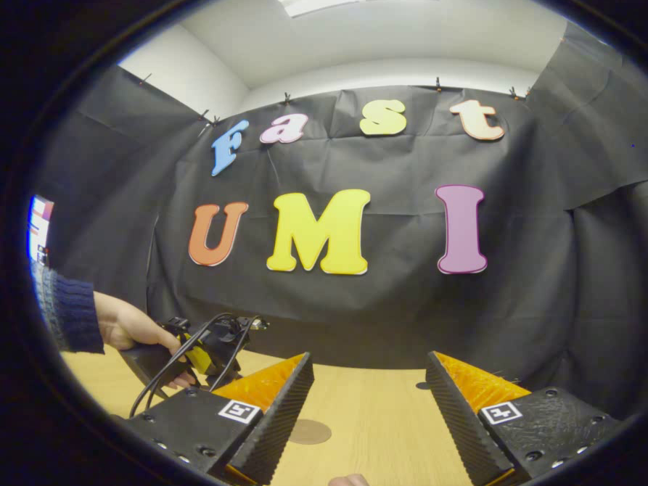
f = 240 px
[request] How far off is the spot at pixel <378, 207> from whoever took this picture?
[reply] 73.2 centimeters.
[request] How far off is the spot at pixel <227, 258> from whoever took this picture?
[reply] 88.7 centimeters.
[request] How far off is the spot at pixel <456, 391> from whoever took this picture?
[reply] 7.5 centimeters.
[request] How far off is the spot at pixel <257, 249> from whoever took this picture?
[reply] 85.5 centimeters.
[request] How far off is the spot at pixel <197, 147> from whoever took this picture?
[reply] 119.4 centimeters.
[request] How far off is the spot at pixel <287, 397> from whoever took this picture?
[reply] 9.2 centimeters.
